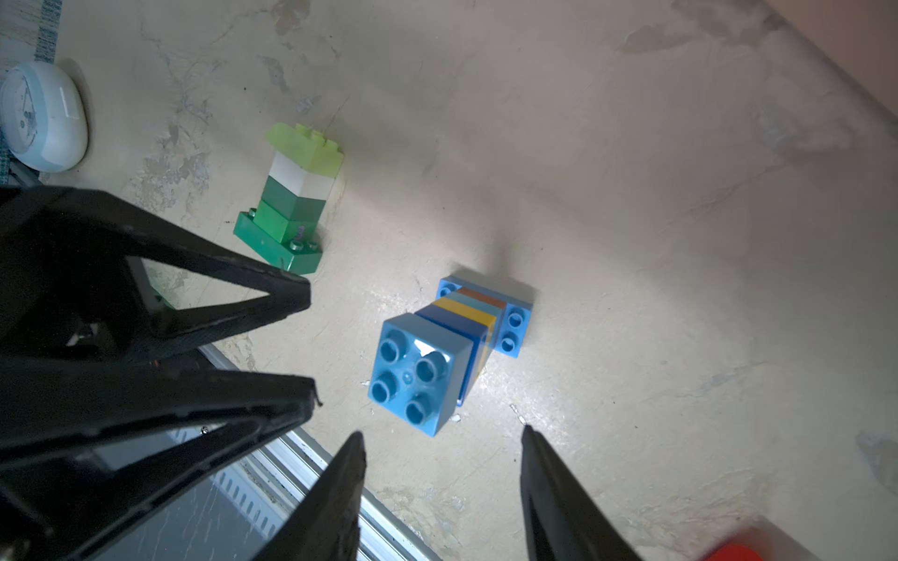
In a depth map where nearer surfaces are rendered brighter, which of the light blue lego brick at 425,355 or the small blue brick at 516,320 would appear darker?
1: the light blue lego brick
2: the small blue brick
2: the small blue brick
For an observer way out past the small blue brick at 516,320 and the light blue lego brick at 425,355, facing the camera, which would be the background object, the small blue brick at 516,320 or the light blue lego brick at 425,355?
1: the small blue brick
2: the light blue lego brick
2: the light blue lego brick
